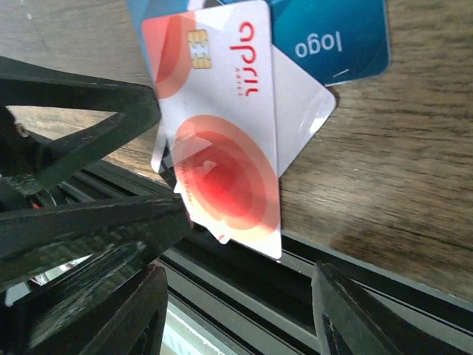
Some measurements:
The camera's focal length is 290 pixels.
| the card located at (211, 58) distance from lens (centimeters) | 9 |
| jaw alignment to the card located at (211, 58) (centimeters; positive means right and up) | -1, 7 |
